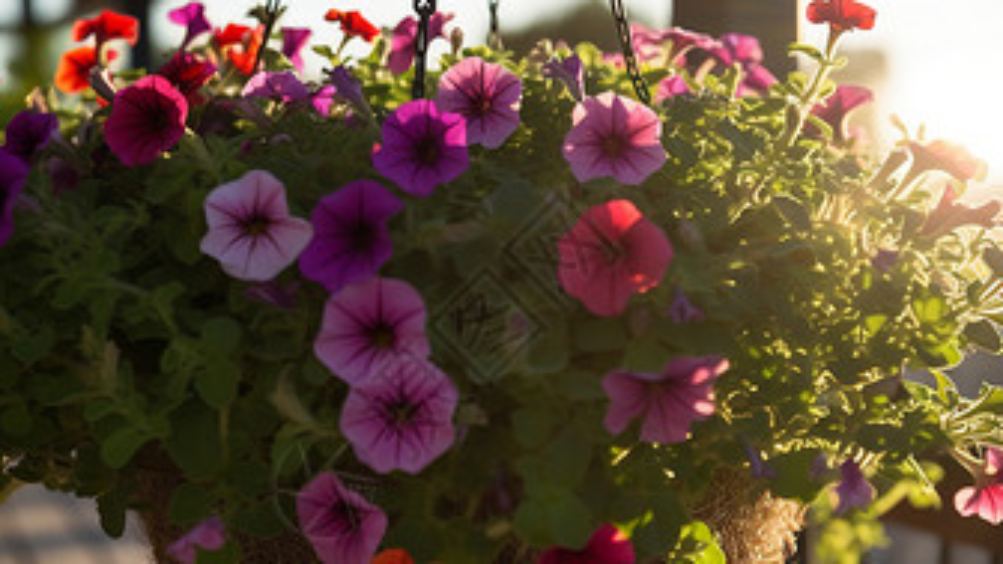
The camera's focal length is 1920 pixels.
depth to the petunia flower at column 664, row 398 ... 0.927 metres
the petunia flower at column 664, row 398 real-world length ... 0.062 metres
